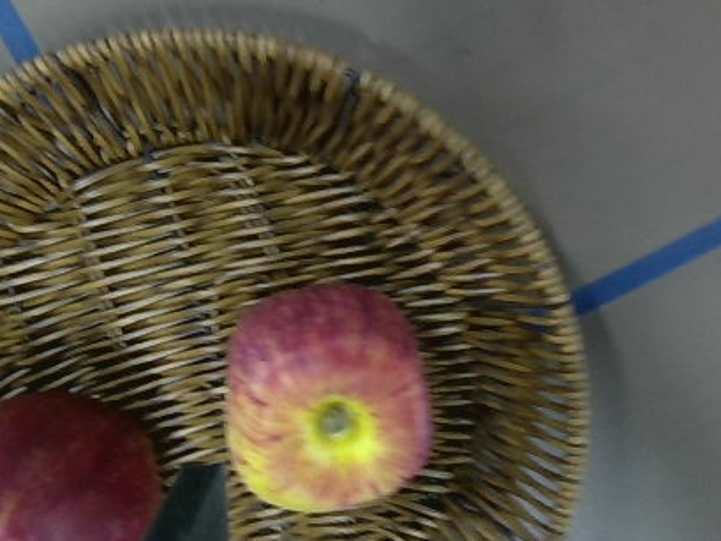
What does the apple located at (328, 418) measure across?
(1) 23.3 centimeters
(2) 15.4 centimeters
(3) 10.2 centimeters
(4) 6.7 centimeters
(4)

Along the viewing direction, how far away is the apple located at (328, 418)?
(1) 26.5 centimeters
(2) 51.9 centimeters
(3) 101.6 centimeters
(1)

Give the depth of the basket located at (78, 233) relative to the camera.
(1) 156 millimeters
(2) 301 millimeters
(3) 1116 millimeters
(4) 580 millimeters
(2)

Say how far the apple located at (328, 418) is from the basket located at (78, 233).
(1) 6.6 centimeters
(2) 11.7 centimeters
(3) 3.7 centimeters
(2)

